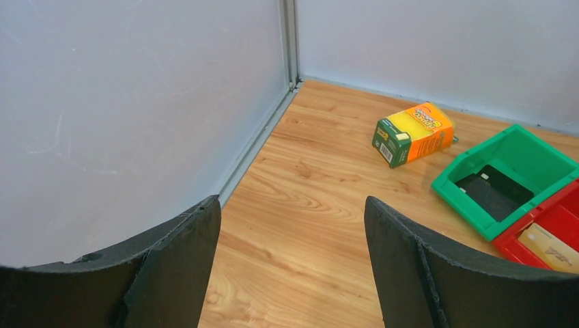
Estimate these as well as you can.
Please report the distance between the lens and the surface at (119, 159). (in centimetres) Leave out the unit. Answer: 36.3
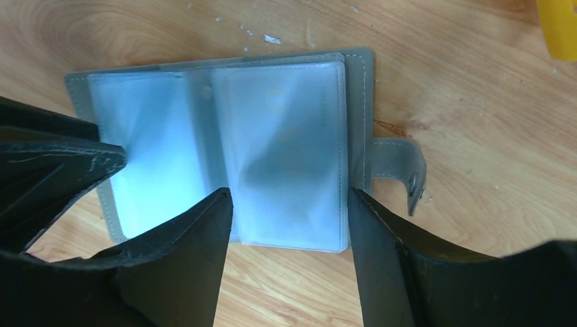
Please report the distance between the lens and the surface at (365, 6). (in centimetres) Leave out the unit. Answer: 12.7
